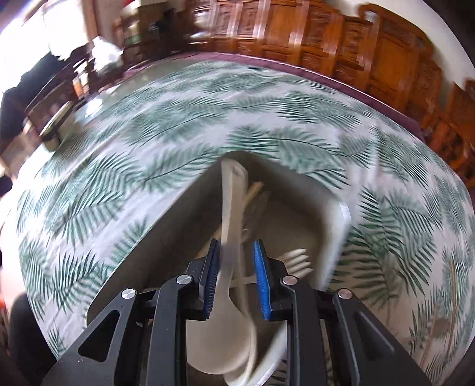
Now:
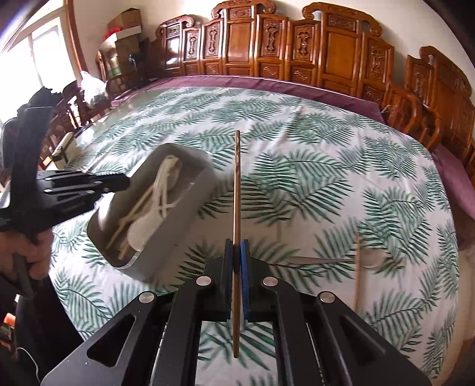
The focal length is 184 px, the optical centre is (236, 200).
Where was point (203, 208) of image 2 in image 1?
hidden
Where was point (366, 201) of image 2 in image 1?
[443, 264]
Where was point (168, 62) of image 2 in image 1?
[193, 36]
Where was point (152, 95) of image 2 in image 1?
[178, 66]
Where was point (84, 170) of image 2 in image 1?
[78, 160]
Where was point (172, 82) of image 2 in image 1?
[200, 56]
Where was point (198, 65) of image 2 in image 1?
[228, 42]
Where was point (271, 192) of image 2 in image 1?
[383, 257]
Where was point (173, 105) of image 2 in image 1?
[212, 80]
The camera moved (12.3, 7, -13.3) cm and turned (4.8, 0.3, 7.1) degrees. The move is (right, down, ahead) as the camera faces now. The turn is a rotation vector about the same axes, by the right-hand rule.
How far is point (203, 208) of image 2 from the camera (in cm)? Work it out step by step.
Same point in image 1: hidden, so can't triangulate
Depth ≈ 27.3 cm
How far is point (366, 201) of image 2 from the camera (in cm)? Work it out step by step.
Same point in image 1: (443, 264)
Lens distortion: too large to triangulate
Depth ≈ 25.4 cm
